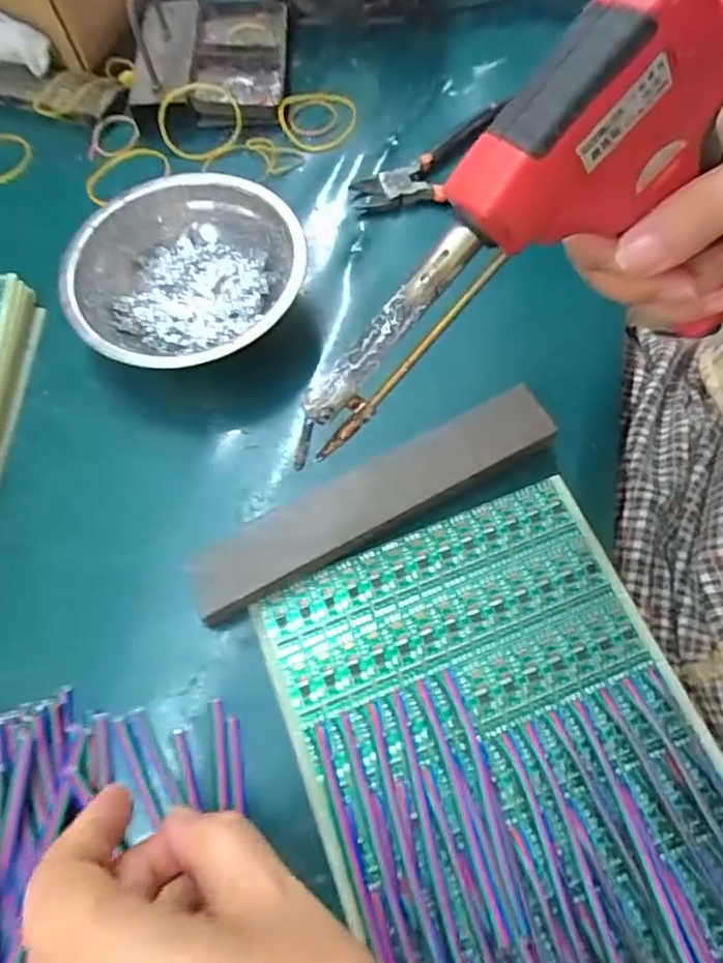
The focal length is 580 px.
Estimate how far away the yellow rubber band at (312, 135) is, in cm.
39.5
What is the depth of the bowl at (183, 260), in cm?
31.7
